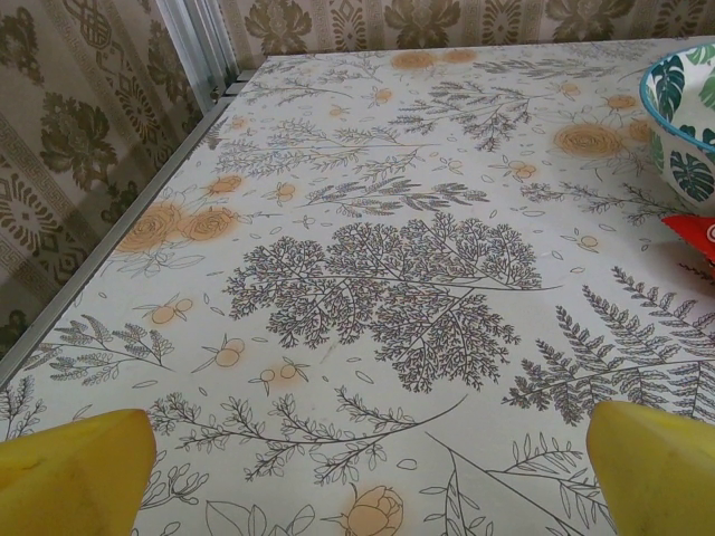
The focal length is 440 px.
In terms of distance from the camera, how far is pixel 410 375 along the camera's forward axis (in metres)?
0.179

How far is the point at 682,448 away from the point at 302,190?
0.238 meters

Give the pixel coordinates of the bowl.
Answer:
[684,123]

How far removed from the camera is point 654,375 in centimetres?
16.6

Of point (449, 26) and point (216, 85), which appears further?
point (216, 85)

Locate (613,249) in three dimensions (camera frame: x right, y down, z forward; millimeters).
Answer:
(123, -9, 210)

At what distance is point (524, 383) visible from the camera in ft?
0.559

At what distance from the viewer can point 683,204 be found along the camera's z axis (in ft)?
0.729

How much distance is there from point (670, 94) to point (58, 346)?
1.103ft

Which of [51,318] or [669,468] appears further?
[51,318]

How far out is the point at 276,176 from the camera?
11.38 inches

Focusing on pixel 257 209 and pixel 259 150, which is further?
pixel 259 150

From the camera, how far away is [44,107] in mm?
294

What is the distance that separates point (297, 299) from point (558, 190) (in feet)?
0.516

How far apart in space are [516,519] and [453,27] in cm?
40.1

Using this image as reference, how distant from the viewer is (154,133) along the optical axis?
39.9cm

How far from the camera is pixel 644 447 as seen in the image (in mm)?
76

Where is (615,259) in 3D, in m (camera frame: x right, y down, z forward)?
(0.121, -0.004, 0.206)
